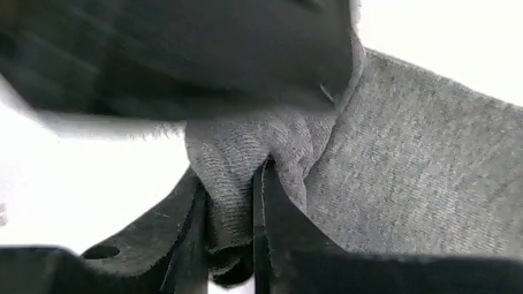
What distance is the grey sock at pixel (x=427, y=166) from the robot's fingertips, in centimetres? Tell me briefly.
Around 6.6 cm, I'd say.
